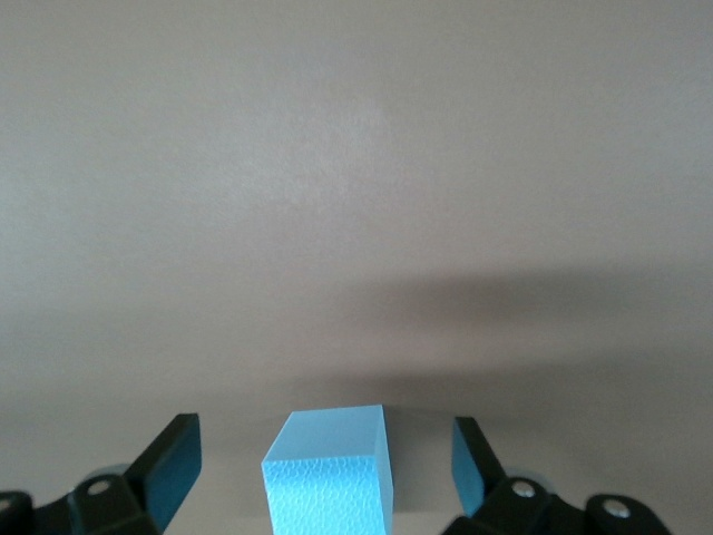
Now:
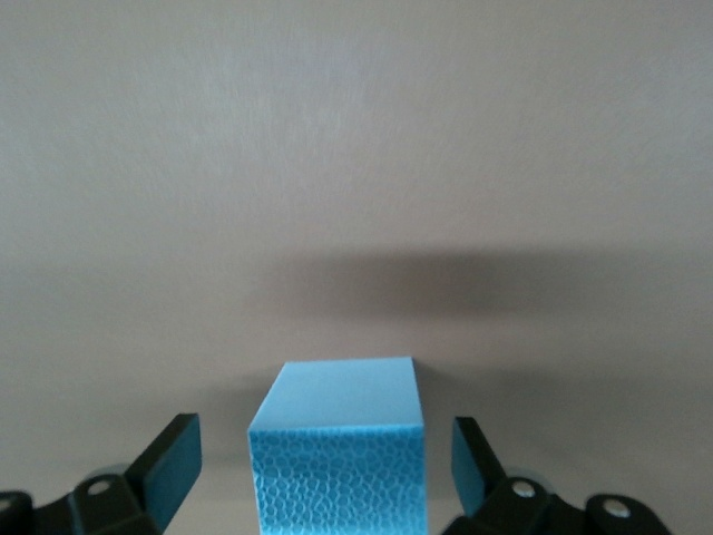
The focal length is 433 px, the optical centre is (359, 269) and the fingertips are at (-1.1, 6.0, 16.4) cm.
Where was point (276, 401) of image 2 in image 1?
[281, 443]
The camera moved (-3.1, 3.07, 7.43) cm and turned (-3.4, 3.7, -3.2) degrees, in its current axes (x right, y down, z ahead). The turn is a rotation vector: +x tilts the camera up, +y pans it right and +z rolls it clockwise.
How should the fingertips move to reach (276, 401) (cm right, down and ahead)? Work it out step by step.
Same point in image 1: (281, 443)
Lens distortion: small
With the camera's turn undone = (281, 443) rotated by (3.4, -3.7, 3.2) degrees = (245, 411)
Disparity in x = 245 - 276 = -31 px
Pixels from centre = 245 - 359 = -114 px
Depth = (focal length · move right - pixels from centre · move ahead) / disparity = (433 · (-3.1) - (-114) · 7.43) / (-31) = (-1342.3 - (-847.02)) / (-31) = -495.28 / (-31) = 16.0 cm
Right of the camera = (x - centre x) · depth / focal length = (276 - 359) · 16.0 / 433 = -3.1 cm
Down from the camera = (y - centre y) · depth / focal length = (401 - 269) · 16.0 / 433 = 4.9 cm
Offset = (right, down, depth) - fingertips = (-3.1, 4.9, 16.0) - (-1.1, 6.0, 16.4) = (-2.0, -1.1, -0.4) cm
Between the fingers? maybe
